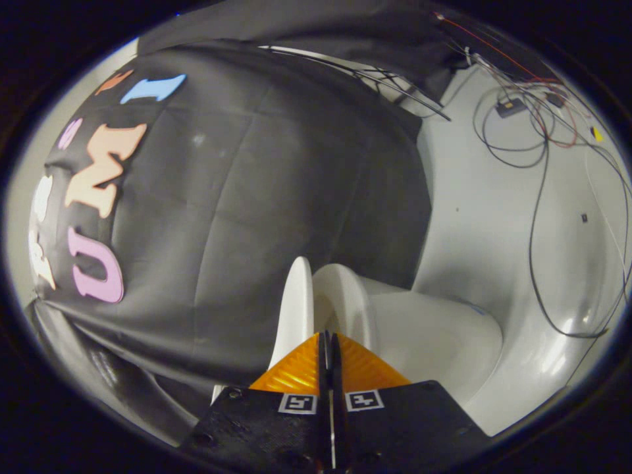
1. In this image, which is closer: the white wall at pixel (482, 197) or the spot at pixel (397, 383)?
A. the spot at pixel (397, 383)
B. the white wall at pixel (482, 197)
A.
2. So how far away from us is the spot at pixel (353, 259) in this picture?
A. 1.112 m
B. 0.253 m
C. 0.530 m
C.
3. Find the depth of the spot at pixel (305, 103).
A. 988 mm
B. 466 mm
B.
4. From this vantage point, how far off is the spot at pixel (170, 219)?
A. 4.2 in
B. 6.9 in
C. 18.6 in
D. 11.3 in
C.
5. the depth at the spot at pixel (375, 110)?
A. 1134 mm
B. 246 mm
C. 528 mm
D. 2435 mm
C.
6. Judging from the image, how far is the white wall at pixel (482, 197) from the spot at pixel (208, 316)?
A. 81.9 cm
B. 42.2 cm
A.
